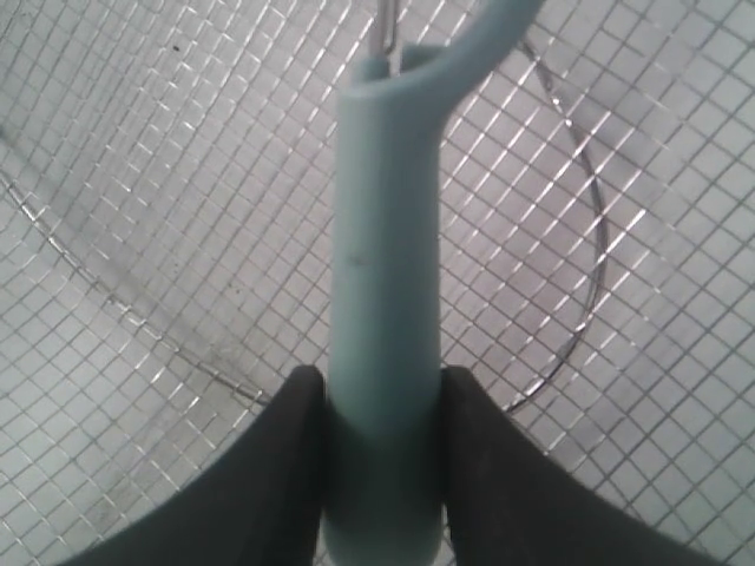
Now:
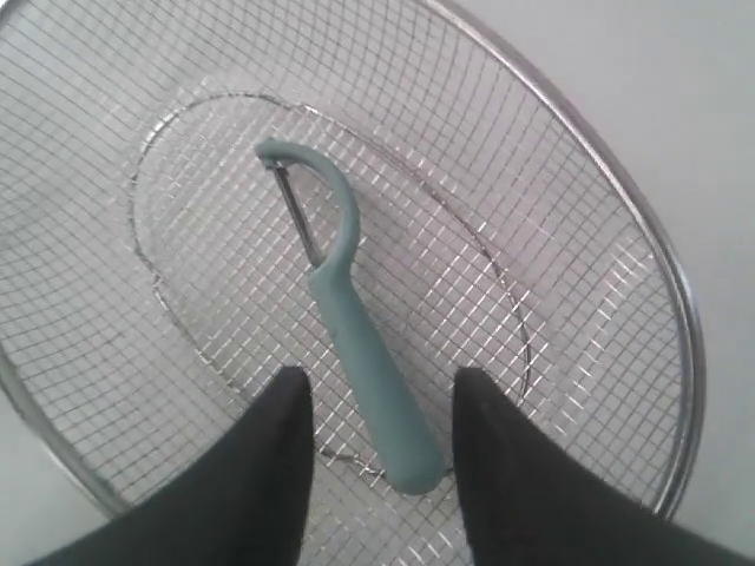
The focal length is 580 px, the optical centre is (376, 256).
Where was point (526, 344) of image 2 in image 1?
[601, 220]
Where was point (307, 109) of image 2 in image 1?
out of view
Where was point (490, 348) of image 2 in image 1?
[533, 229]
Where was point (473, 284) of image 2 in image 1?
[502, 115]
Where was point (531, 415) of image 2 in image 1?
[607, 342]
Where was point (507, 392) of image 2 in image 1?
[564, 303]
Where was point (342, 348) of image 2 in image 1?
moved
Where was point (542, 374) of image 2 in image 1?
[629, 271]
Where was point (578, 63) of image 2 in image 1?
out of view
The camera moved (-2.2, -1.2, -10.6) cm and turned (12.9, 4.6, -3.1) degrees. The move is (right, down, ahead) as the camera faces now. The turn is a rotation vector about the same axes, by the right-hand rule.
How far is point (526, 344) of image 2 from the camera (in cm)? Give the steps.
Same point in image 1: (601, 220)
Lens distortion: small
Corrected for the turn = (601, 220) rotated by (-12.9, -4.6, 3.1) degrees = (550, 362)
Disparity in x = 550 - 526 = 24 px
Pixels from centre = 550 - 376 = 174 px
Depth = (focal length · move right - pixels from centre · move ahead) / disparity = (580 · (-2.2) - 174 · (-10.6)) / 24 = (-1276 - (-1844.4)) / 24 = 568.4 / 24 = 23.7 cm
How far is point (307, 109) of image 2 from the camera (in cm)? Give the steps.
Same point in image 1: out of view, so can't triangulate
Depth ≈ 26.5 cm
